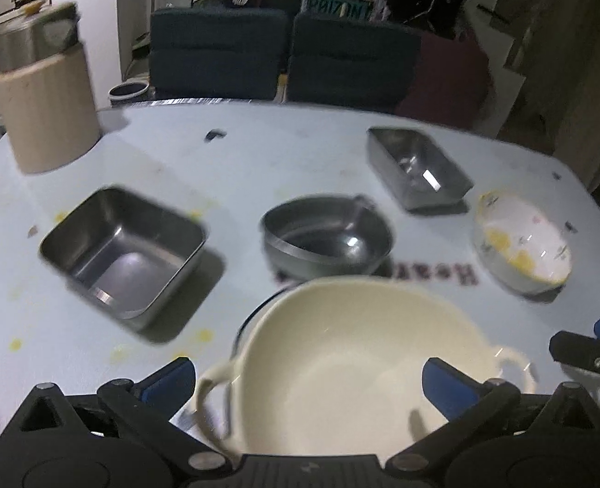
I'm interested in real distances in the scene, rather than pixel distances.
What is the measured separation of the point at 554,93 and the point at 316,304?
320.9 centimetres

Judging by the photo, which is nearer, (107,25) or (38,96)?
(38,96)

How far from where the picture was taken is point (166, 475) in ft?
0.16

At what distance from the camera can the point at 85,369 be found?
0.22 meters

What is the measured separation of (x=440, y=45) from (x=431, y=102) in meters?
0.36

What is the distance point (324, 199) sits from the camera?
0.32 metres

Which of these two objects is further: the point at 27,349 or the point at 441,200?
the point at 441,200

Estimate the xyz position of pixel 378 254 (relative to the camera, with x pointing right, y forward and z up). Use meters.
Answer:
(0.068, 0.294, -0.009)

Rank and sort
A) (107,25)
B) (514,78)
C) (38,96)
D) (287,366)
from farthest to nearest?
1. (514,78)
2. (107,25)
3. (38,96)
4. (287,366)

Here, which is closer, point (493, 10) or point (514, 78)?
point (493, 10)

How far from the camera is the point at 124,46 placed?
1.57 meters

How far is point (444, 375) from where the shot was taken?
0.368 ft

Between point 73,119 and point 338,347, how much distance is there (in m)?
0.41

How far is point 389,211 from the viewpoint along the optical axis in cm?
38.4

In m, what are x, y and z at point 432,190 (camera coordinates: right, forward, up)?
(0.145, 0.359, 0.062)

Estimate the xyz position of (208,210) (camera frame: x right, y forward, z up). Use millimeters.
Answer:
(-93, 347, 36)

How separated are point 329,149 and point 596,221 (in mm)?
542

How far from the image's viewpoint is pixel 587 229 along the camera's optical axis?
461 mm

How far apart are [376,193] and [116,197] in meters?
0.28

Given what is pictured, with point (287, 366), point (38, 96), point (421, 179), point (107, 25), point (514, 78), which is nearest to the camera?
point (287, 366)

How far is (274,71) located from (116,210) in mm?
655

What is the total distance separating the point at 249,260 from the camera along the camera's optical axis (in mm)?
310

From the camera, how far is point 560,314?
1.044ft
